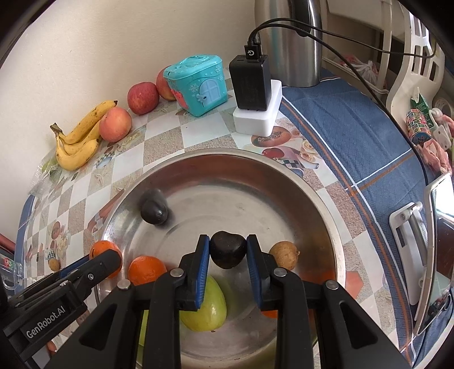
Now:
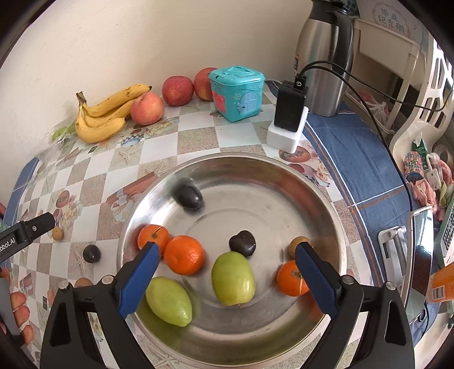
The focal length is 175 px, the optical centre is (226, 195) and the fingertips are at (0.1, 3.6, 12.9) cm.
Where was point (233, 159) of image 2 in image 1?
[192, 160]
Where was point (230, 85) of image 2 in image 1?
[181, 78]
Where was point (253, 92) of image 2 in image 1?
[211, 79]
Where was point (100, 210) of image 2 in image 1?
[84, 237]
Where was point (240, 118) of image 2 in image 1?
[206, 110]
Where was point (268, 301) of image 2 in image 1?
[250, 321]
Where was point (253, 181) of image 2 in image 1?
[221, 180]
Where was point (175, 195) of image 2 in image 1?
[140, 211]
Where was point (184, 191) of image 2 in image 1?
[146, 206]
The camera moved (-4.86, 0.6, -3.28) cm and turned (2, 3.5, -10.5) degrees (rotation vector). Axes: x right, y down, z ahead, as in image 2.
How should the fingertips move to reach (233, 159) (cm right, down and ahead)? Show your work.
Same point in image 1: (192, 160)
Lens distortion: small
Without the rotation = (192, 160) rotated by (-2, -3.5, 10.5) degrees = (188, 159)
Disparity in x = 188 - 233 = -45 px
Pixels from centre = 188 - 226 = -38 px
Depth = (focal length × move right - pixels from centre × move ahead) / disparity = (175 × (-4.86) - (-38) × (-3.28)) / (-45) = (-850.5 - 124.64) / (-45) = -975.14 / (-45) = 21.7 cm
Right of the camera = (x - centre x) × depth / focal length = (233 - 226) × 21.7 / 175 = 0.9 cm
Down from the camera = (y - centre y) × depth / focal length = (159 - 195) × 21.7 / 175 = -4.5 cm
From the fingertips = (right, down, depth) - fingertips = (0.9, -4.5, 21.7) - (0.1, 3.6, 12.9) = (0.8, -8.1, 8.8) cm
If I closed now, would that point be between the fingertips? no
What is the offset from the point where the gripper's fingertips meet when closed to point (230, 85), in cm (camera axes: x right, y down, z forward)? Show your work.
Same point in image 1: (181, 78)
Lens distortion: too large to triangulate
Depth ≈ 22.9 cm
Right of the camera ≈ 0.6 cm
Down from the camera ≈ -16.9 cm
From the fingertips = (right, down, depth) - fingertips = (0.6, -16.9, 22.9) - (0.1, 3.6, 12.9) = (0.5, -20.5, 10.0) cm
If I closed now, would that point be between the fingertips? no
